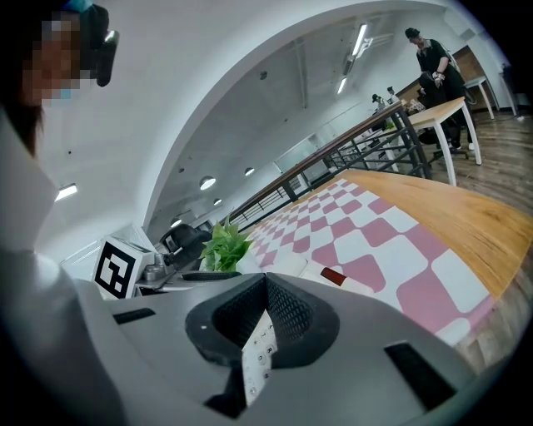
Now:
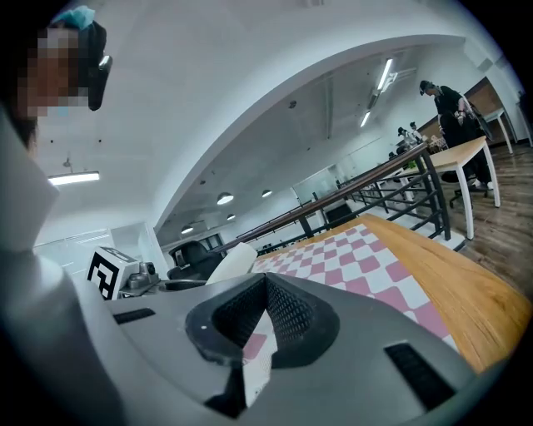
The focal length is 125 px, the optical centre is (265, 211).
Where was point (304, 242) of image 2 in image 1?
[290, 206]
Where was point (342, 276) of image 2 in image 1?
[327, 221]
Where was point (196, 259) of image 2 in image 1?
[187, 241]
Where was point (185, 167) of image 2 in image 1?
[160, 156]
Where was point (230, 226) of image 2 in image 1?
[218, 211]
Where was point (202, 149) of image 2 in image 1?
[174, 133]
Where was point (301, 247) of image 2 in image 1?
[287, 210]
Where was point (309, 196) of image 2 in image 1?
[292, 169]
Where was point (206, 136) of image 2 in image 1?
[176, 119]
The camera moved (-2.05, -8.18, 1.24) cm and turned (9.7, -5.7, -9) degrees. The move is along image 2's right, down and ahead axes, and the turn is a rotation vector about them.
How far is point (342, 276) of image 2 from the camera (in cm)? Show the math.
In image 1: (327, 221)
Lens distortion: too large to triangulate
Depth ~ 35.5 cm
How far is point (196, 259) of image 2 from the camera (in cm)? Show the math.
In image 1: (187, 241)
Lens distortion: too large to triangulate
Depth ~ 85.6 cm
